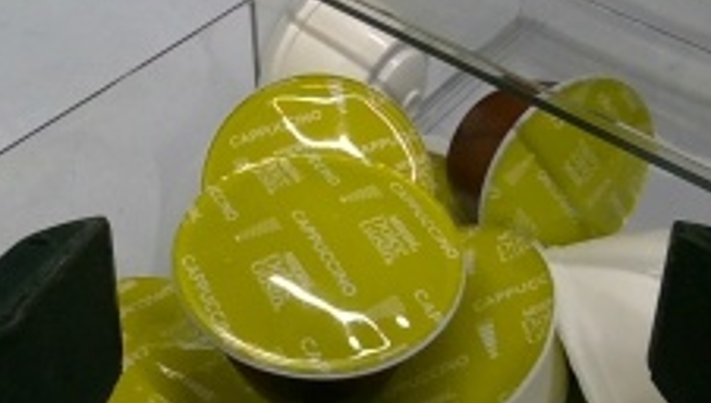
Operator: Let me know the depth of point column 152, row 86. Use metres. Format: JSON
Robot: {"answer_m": 0.157}
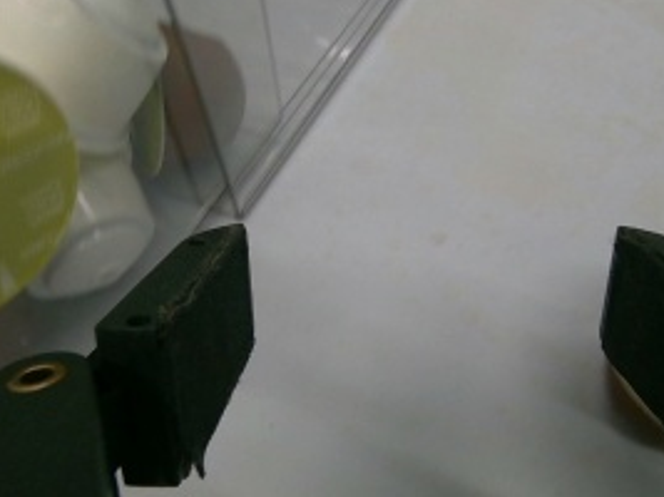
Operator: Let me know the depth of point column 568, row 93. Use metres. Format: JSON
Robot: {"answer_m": 0.227}
